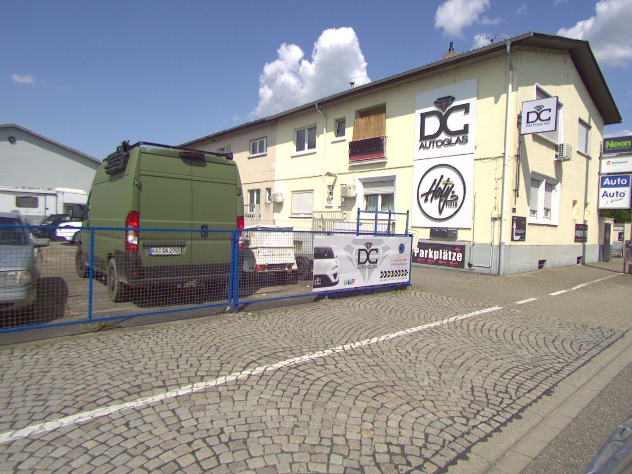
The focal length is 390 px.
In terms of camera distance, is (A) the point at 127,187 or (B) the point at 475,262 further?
(B) the point at 475,262

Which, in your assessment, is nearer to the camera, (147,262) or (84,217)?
(147,262)

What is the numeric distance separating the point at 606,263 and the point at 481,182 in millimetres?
10065

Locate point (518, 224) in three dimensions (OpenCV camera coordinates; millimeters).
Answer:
(6639, -378, 12879)

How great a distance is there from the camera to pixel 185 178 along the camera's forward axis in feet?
21.2

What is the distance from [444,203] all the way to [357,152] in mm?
4812

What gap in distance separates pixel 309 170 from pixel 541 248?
1100 cm

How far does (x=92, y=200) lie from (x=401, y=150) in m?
11.6

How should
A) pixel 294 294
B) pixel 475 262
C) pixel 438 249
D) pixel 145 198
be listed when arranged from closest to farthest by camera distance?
pixel 145 198, pixel 294 294, pixel 475 262, pixel 438 249

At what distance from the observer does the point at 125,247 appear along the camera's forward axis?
508 centimetres

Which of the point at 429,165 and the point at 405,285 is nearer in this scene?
the point at 405,285

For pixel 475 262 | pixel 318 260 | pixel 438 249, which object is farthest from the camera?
pixel 438 249

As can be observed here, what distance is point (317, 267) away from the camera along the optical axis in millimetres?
7239

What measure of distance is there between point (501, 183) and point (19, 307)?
13.0 meters

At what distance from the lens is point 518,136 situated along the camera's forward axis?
12640mm

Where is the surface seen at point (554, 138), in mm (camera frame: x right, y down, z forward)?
(8876, -3533, 14520)

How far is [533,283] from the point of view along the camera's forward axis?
427 inches

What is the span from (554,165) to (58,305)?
53.4ft

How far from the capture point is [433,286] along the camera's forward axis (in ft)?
31.7

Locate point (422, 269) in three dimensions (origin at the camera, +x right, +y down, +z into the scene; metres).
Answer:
(3.72, 1.11, 13.70)

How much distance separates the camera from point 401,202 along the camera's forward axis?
15909mm

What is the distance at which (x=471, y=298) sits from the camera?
8320mm

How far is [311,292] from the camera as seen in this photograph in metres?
7.13
